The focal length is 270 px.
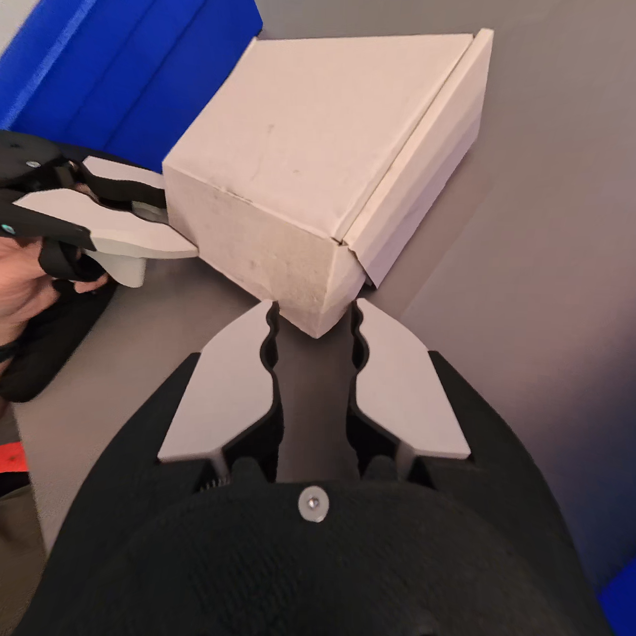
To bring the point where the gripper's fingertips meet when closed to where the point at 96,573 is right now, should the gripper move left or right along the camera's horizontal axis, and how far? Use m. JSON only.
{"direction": "left", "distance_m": 0.034}

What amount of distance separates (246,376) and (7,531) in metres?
0.371

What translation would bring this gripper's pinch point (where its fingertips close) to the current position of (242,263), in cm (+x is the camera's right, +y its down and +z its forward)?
(-4.2, -2.5, 0.9)

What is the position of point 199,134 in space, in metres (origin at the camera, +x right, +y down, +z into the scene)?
(-0.072, -0.112, 0.163)

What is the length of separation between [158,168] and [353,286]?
282 millimetres

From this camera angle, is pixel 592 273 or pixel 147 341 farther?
pixel 147 341

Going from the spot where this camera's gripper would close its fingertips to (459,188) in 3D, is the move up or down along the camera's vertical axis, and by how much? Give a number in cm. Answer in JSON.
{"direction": "up", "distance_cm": 6.9}

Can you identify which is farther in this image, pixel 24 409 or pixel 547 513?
pixel 24 409

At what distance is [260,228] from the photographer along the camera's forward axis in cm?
13.2

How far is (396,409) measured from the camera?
7.3 centimetres

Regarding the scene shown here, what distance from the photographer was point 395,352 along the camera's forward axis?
3.69 inches

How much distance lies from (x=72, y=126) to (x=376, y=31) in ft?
0.858

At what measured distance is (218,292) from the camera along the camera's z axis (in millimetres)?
208

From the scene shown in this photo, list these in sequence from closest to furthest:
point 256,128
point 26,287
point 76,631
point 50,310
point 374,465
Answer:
point 76,631
point 374,465
point 256,128
point 26,287
point 50,310

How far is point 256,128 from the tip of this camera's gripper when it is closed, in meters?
0.102

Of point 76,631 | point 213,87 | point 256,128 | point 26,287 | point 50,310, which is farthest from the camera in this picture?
point 213,87

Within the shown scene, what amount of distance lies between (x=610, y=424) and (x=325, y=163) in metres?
0.159

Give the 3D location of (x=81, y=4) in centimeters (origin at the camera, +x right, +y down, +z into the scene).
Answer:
(-27.7, -36.7, 31.2)

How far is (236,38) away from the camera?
0.906ft

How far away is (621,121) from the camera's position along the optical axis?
0.131 meters

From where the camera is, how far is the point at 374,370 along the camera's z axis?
0.086 meters

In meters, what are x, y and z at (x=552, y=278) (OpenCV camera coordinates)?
(0.110, -0.019, 0.125)

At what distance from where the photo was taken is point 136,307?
9.57 inches

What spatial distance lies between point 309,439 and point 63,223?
18.3 centimetres

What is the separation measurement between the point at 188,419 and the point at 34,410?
31.6cm

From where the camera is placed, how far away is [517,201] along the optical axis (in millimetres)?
140

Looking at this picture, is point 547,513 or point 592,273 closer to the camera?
point 547,513
